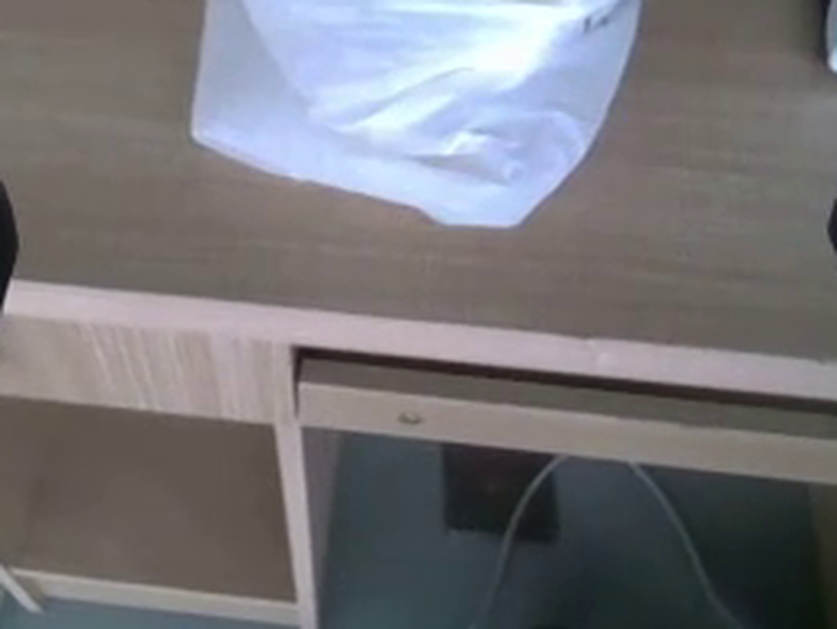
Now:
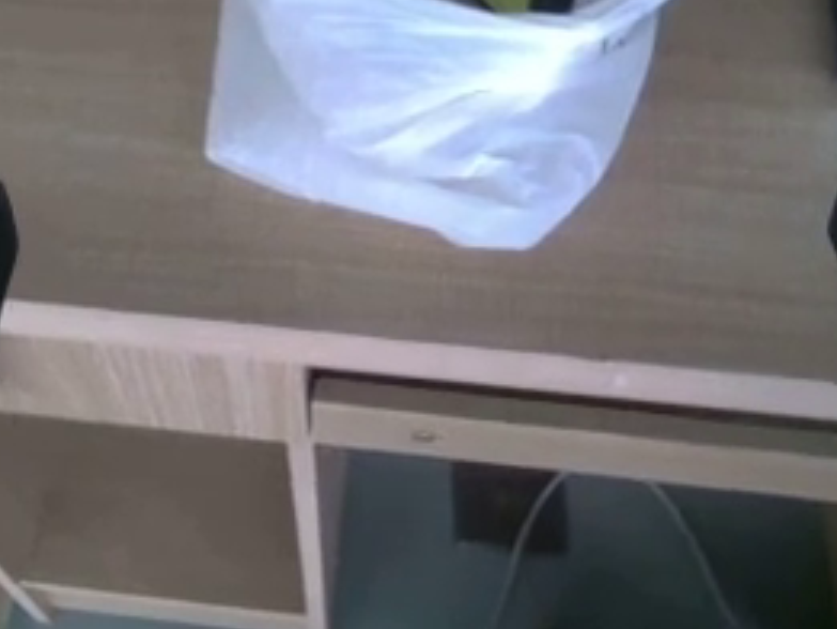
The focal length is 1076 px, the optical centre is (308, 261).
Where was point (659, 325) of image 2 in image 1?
[641, 303]
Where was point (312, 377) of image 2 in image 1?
[298, 356]
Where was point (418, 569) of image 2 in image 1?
[409, 558]
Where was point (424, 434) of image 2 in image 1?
[411, 416]
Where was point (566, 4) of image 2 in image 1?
out of view
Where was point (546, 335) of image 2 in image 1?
[530, 312]
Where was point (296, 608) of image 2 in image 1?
[286, 595]
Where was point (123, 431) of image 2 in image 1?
[114, 420]
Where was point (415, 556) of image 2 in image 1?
[406, 545]
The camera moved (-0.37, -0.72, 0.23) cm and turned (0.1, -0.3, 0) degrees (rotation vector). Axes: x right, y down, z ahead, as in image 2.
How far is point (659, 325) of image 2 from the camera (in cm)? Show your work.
Match in image 1: (641, 303)
Lens distortion: small
Corrected for the turn = (641, 303) rotated by (-0.1, 0.3, 0) degrees = (647, 305)
Parallax in y = 305 - 325 = -20 px
Pixels from centre = 305 - 261 = 44 px
Depth = (focal length * move down - pixels from centre * move ahead) / parallax = (1076 * (-0.72) - 44 * 0.23) / (-20) = (-774.72 - 10.12) / (-20) = -784.84 / (-20) = 39.2 cm
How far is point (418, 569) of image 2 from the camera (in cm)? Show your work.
Match in image 1: (409, 558)
Lens distortion: small
Corrected for the turn = (409, 558) rotated by (-0.1, 0.3, 0) degrees = (415, 560)
Parallax in y = 560 - 569 = -9 px, too small to triangulate
Depth ≈ 101.5 cm
